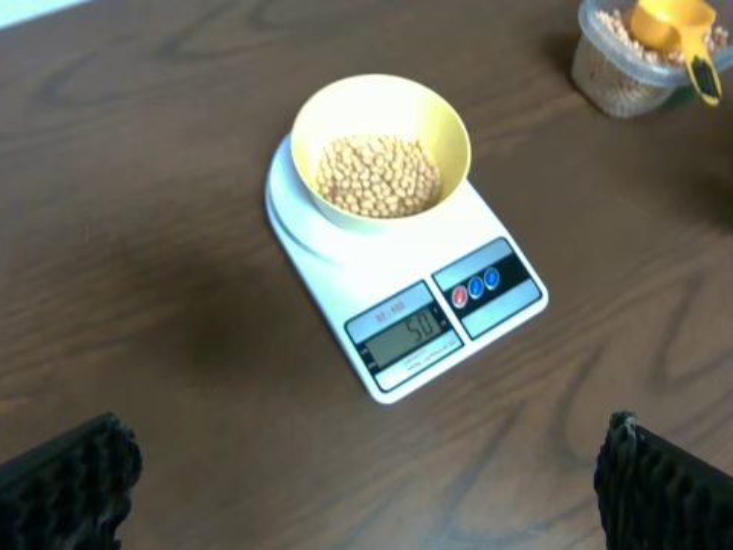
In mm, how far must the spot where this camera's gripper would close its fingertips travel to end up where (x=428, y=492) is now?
249

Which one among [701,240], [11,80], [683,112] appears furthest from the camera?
[683,112]

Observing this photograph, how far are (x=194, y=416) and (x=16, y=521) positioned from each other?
0.276 m

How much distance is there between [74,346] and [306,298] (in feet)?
0.534

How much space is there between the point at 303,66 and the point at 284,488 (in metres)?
0.361

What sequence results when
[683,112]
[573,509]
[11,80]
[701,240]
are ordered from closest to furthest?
[573,509]
[701,240]
[11,80]
[683,112]

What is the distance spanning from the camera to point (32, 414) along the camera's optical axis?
0.324 meters

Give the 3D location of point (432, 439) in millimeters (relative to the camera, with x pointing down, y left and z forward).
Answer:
(110, -45, 331)

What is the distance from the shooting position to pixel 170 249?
14.88 inches

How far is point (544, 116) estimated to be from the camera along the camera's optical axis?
45.3 centimetres

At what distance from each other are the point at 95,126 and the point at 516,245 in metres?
0.367

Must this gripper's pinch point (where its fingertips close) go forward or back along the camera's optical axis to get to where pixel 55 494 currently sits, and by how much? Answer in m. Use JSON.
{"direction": "back", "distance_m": 0.019}

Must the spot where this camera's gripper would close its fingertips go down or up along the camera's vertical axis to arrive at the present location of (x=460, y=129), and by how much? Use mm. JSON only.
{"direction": "up", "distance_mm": 134}

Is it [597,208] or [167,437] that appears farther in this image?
[597,208]

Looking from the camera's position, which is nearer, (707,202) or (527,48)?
(707,202)

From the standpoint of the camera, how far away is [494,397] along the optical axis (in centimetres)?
34.5

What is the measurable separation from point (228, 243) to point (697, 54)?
402 mm

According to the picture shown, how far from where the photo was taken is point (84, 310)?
354mm

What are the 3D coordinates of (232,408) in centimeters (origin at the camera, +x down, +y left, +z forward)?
(8.9, 8.9, 33.2)

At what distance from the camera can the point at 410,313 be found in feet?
1.135

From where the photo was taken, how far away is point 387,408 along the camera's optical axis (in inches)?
13.30

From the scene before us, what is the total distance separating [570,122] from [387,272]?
24.3 cm

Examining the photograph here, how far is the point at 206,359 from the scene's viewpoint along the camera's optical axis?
13.59 inches

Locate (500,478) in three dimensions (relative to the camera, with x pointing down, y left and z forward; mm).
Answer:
(134, -88, 323)

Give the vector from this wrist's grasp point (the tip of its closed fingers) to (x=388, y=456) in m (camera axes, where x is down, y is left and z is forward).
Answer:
(0.085, -0.014, 0.230)

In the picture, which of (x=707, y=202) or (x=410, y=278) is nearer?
(x=410, y=278)

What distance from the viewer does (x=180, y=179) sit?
404mm
